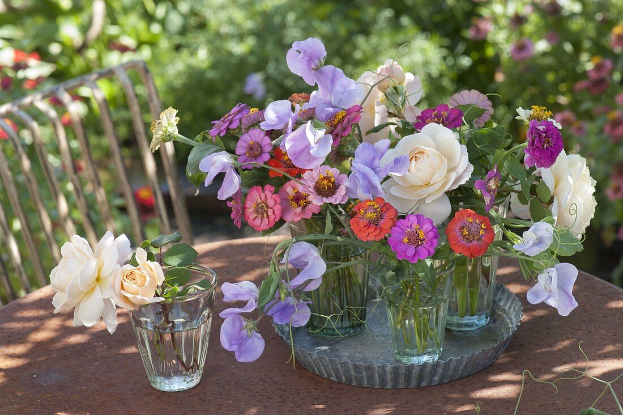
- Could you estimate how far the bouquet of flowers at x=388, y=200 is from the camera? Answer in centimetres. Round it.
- 97 cm
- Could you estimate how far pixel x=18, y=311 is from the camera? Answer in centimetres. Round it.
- 123 cm
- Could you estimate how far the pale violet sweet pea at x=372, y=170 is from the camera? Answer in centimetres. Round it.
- 95 cm
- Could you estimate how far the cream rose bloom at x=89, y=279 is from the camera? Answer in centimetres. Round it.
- 95 cm
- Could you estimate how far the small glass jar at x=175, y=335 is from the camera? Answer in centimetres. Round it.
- 100 cm
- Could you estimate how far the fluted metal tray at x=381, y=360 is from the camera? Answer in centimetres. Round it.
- 105 cm
